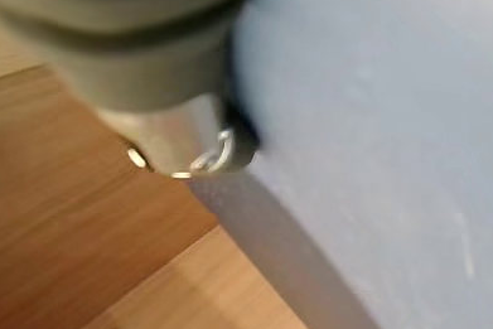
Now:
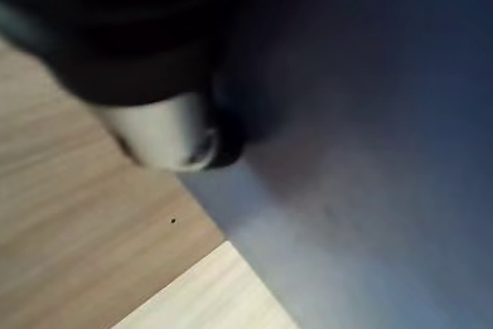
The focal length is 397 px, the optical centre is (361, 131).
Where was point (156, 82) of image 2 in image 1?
on the gripper
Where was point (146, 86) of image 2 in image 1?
on the gripper
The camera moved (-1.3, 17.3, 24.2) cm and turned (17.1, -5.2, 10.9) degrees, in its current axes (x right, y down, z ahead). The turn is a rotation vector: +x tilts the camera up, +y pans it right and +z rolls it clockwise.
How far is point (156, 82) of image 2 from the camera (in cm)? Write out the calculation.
Same point in image 1: it moves with the camera, so can't triangulate
Estimated depth ≈ 8.1 cm
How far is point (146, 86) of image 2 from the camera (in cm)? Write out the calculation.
Same point in image 1: it moves with the camera, so can't triangulate
Estimated depth ≈ 8.1 cm
